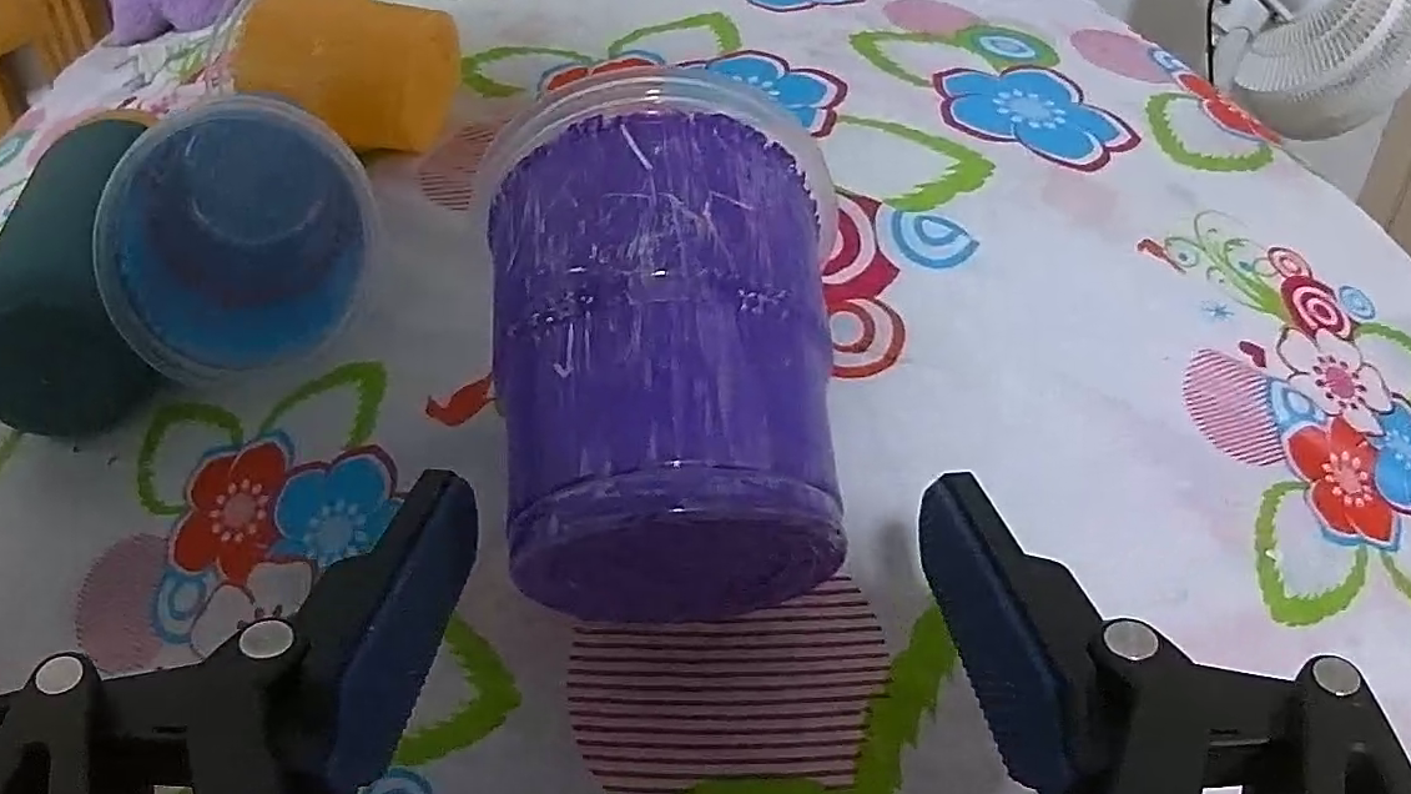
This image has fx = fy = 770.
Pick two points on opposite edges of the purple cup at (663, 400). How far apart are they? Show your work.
Physical span ≈ 9.8 cm
Edge pixels: (650, 68), (673, 621)
Span in pixels = sqrt((673 - 650)^2 + (621 - 68)^2) = 553 px
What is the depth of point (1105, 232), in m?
0.216
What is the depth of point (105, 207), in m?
0.141
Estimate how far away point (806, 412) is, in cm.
11.4
